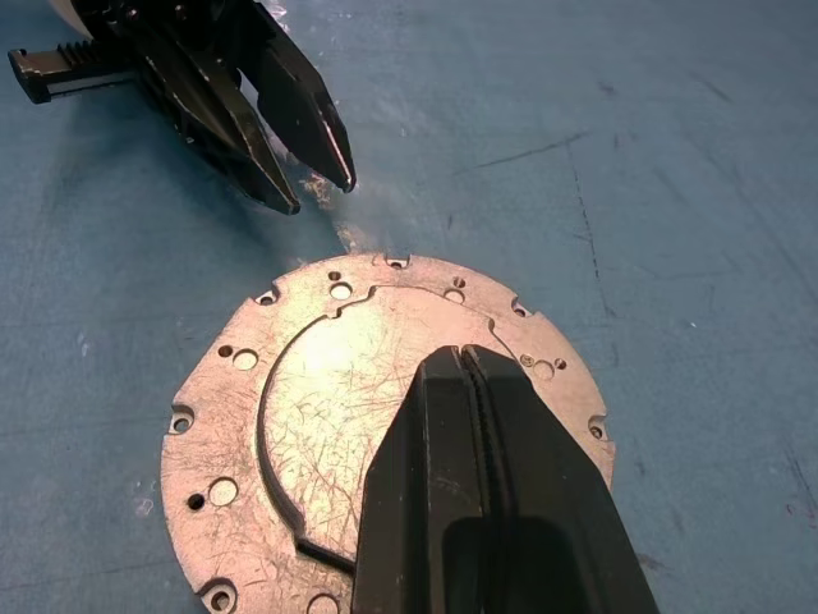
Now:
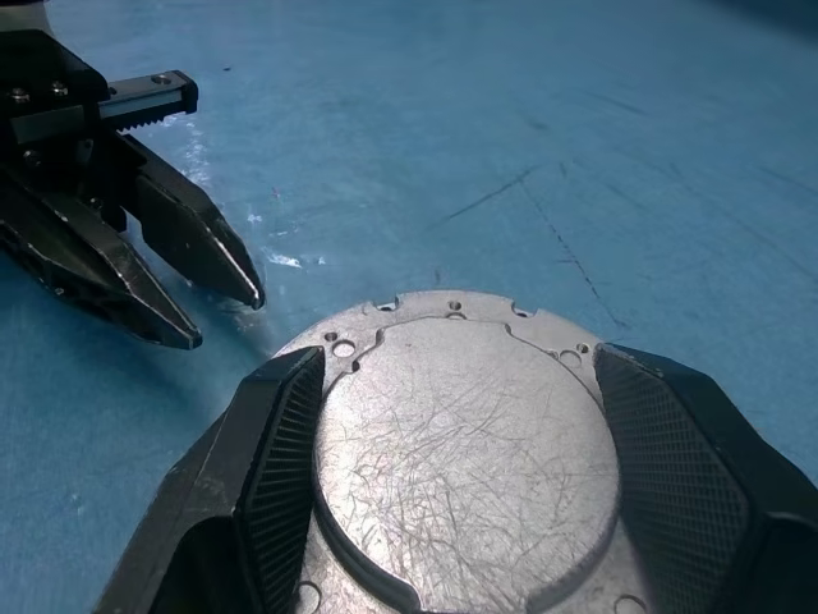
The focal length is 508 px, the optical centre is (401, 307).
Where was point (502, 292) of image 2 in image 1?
[508, 252]
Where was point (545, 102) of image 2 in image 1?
[627, 63]
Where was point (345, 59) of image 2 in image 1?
out of view
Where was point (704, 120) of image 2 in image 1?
[792, 122]
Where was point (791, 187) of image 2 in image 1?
out of view
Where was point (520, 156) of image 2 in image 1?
[578, 117]
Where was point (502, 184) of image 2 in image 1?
[548, 143]
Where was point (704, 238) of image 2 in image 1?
[731, 249]
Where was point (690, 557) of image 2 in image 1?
on the gripper
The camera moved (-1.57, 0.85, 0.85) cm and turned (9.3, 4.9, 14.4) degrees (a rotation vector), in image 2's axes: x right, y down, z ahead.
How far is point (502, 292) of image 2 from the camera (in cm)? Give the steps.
In image 1: (508, 252)
Lens distortion: small
Corrected for the turn = (508, 252) rotated by (-9.3, -4.9, -14.4) degrees = (457, 315)
Shift in x = 457 - 502 = -45 px
Pixels from centre = 457 - 401 = 56 px
Depth = (focal length × move right - pixels from centre × move ahead) / shift = (508 × (-1.57) - 56 × 0.85) / (-45) = (-797.56 - 47.6) / (-45) = -845.16 / (-45) = 18.8 cm
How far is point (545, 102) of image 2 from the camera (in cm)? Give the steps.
In image 1: (627, 63)
Lens distortion: small
Corrected for the turn = (627, 63) rotated by (-9.3, -4.9, -14.4) degrees = (513, 125)
Shift in x = 513 - 545 = -32 px
Pixels from centre = 513 - 401 = 112 px
Depth = (focal length × move right - pixels from centre × move ahead) / shift = (508 × (-1.57) - 112 × 0.85) / (-32) = (-797.56 - 95.2) / (-32) = -892.76 / (-32) = 27.9 cm
